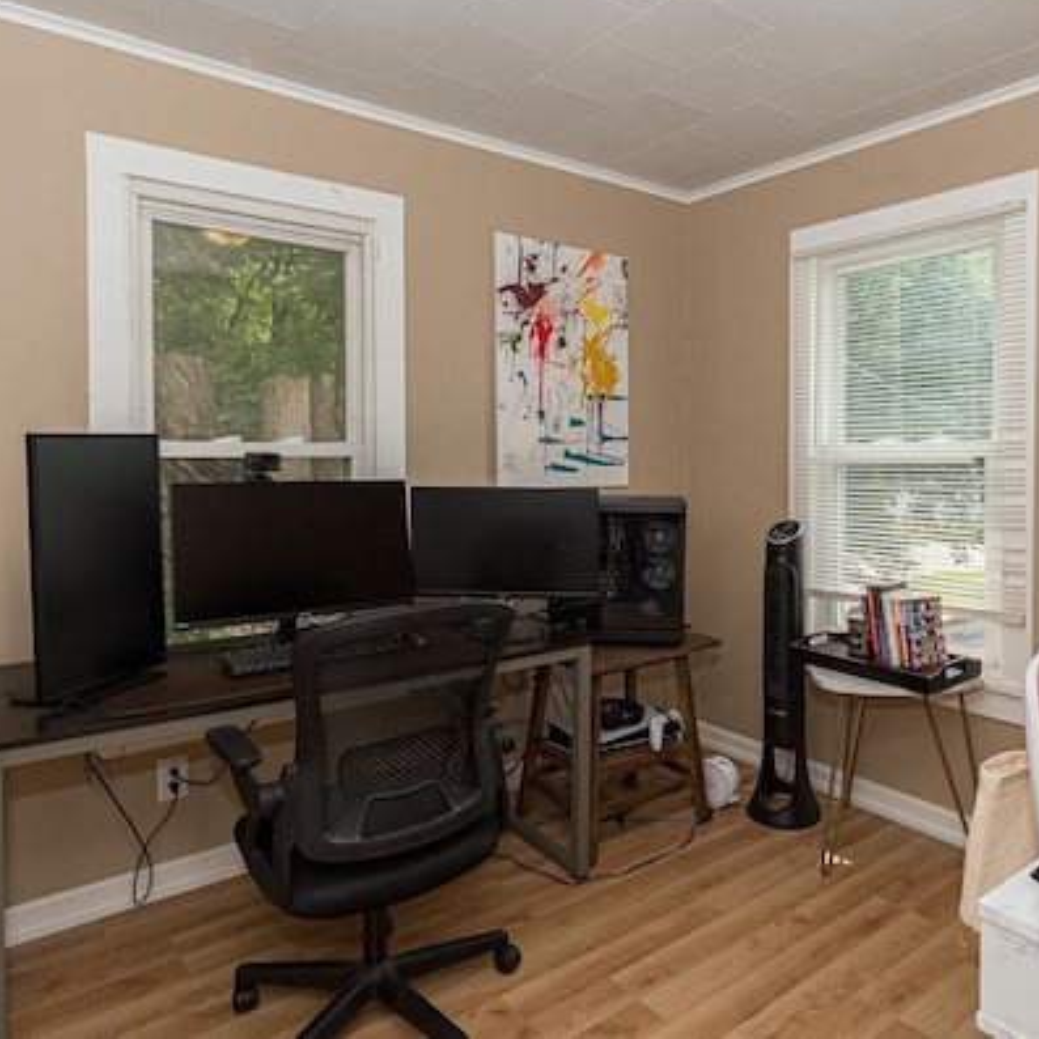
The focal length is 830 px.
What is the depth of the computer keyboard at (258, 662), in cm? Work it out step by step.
Opposite edges: (222, 665), (292, 653)
Real span: about 19.2 cm
Span in pixels = sqrt((292 - 222)^2 + (665 - 653)^2) = 71 px
Depth = focal length * real span / span in pixels = 830 * 19.2 / 71 = 224.5 cm
